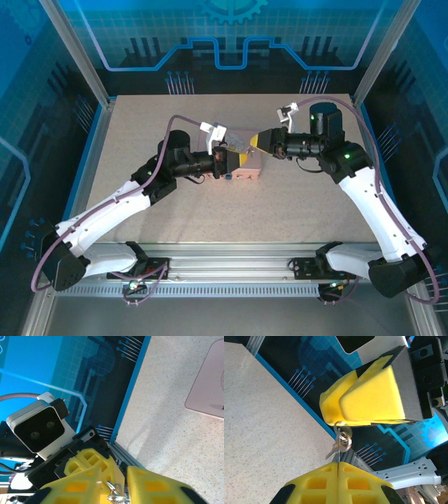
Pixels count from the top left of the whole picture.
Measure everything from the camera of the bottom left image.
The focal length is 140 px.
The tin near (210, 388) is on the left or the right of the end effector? Measured against the claw, the tin near (210, 388) lies right.
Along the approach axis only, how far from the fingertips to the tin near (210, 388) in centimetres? The along-axis distance from the fingertips to the tin near (210, 388) works out to 24.9 cm.
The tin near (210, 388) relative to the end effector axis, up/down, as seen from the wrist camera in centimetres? In the wrist view, the vertical jog that puts the tool tip in line with the tin near (210, 388) is 0.1 cm up.
